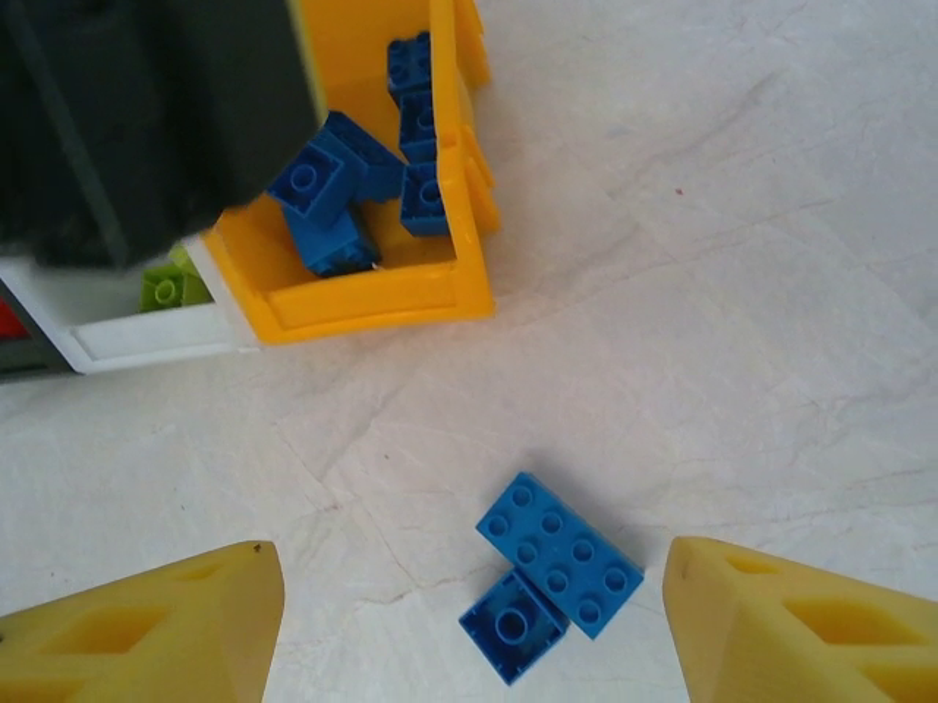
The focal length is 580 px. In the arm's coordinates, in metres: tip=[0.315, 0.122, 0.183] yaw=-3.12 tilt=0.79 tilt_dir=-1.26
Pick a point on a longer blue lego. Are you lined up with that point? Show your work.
Longer blue lego: at (581, 571)
Where the gripper would land if lowered vertically: (575, 540)
Offset right in the image ≈ 0.002 m
Offset up in the image ≈ -0.012 m
Image right, in the arm's axes = (cos(yaw), sin(yaw)) = (cos(-3.12), sin(-3.12)) = (-1.000, -0.022)
Image up, in the arm's axes = (-sin(yaw), cos(yaw)) = (0.022, -1.000)
Move = offset right × image right + offset up × image up = 0.002 × (-1.000, -0.022) + (-0.012) × (0.022, -1.000) = (-0.002, 0.012) m
New position = tip + move = (0.315, 0.122) + (-0.002, 0.012) = (0.313, 0.134) m
Distance to move = √((-0.002)² + 0.012²) = 0.012 m
Lined up (within 0.02 m)? 0.012 < 0.02, so yes
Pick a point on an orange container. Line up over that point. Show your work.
Orange container: at (431, 279)
Where the gripper would land if lowered vertically: (575, 540)
Offset right in the image ≈ -0.052 m
Offset up in the image ≈ 0.109 m
Image right, in the arm's axes = (cos(yaw), sin(yaw)) = (cos(-3.12), sin(-3.12)) = (-1.000, -0.022)
Image up, in the arm's axes = (-sin(yaw), cos(yaw)) = (0.022, -1.000)
Move = offset right × image right + offset up × image up = -0.052 × (-1.000, -0.022) + 0.109 × (0.022, -1.000) = (0.054, -0.108) m
New position = tip + move = (0.315, 0.122) + (0.054, -0.108) = (0.369, 0.014) m
Distance to move = √(0.054² + (-0.108)²) = 0.121 m
Already lined up (within 0.02 m)? 0.121 ≥ 0.02, so no
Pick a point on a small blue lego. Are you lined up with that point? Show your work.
Small blue lego: at (421, 198)
Where the gripper would land if lowered vertically: (575, 540)
Offset right in the image ≈ -0.063 m
Offset up in the image ≈ 0.159 m
Image right, in the arm's axes = (cos(yaw), sin(yaw)) = (cos(-3.12), sin(-3.12)) = (-1.000, -0.022)
Image up, in the arm's axes = (-sin(yaw), cos(yaw)) = (0.022, -1.000)
Move = offset right × image right + offset up × image up = -0.063 × (-1.000, -0.022) + 0.159 × (0.022, -1.000) = (0.066, -0.158) m
New position = tip + move = (0.315, 0.122) + (0.066, -0.158) = (0.381, -0.036) m
Distance to move = √(0.066² + (-0.158)²) = 0.171 m
Lined up (within 0.02 m)? 0.171 ≥ 0.02, so no
